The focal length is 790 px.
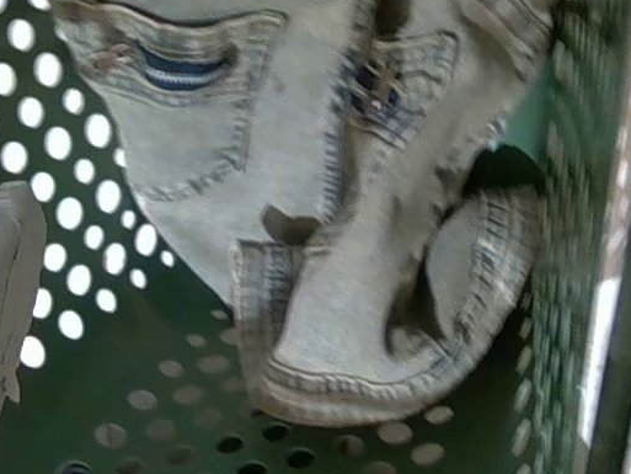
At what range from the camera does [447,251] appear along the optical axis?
0.350 metres

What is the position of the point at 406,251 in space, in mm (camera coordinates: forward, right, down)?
(323, 36, 6)

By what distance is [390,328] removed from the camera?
12.91 inches

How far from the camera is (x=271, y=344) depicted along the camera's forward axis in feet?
1.286

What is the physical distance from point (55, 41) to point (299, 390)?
20.7 centimetres

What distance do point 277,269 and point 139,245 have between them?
9.3 centimetres

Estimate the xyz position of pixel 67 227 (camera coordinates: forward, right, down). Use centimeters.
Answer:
(40.2, -13.0, -0.5)

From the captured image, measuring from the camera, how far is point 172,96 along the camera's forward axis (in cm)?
39.3

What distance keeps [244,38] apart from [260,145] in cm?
6.2

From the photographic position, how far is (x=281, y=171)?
427 mm

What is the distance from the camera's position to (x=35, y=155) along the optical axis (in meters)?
0.377

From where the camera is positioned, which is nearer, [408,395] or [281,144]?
[408,395]

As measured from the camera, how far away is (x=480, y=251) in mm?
352

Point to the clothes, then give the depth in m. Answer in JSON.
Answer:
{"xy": [320, 158], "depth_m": 0.412}

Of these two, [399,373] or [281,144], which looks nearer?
[399,373]

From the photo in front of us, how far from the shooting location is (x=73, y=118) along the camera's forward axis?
0.399m

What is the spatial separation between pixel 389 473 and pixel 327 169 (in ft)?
0.507
